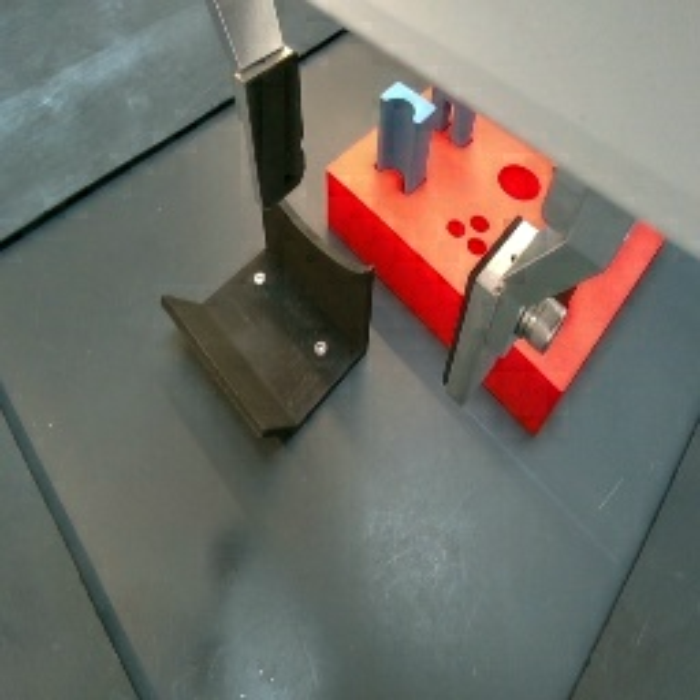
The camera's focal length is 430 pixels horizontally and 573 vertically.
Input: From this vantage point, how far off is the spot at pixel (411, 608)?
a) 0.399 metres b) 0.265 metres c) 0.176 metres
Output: b
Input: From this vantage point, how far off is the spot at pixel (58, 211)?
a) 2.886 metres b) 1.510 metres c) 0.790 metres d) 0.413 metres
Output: d
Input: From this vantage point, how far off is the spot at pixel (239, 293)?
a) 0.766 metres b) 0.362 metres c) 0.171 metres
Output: b
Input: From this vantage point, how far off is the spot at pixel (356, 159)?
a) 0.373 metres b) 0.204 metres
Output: a
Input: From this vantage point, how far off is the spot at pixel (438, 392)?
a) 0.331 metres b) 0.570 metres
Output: a
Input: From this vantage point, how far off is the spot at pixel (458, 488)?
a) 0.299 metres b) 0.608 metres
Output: a
